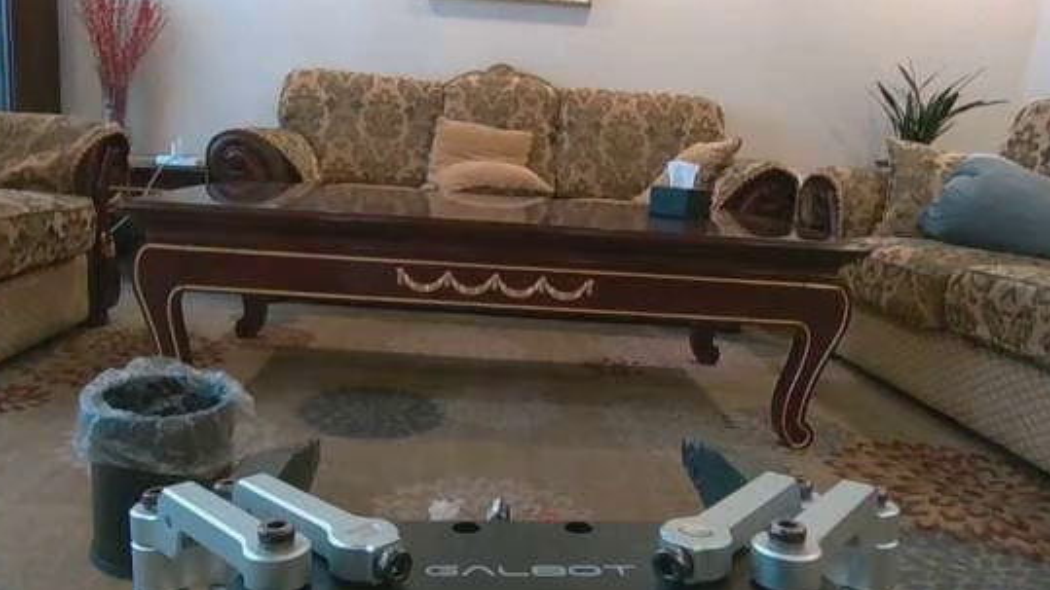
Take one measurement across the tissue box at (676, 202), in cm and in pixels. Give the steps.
Physical size ≈ 17.3 cm
Endpoints: (649, 200), (709, 205)
Size in the image = √((709 − 649)² + (205 − 200)²) = 60 px
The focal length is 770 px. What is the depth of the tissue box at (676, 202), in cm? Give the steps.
Depth = focal length × physical size ÷ size in the image = 770 × 17.3 ÷ 60 = 222.0 cm
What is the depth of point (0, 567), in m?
1.171
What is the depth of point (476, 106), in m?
3.525
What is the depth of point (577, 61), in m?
3.768
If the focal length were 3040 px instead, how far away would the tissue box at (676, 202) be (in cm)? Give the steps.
Depth = focal length × physical size ÷ size in the image = 3040 × 17.3 ÷ 60 = 876.5 cm
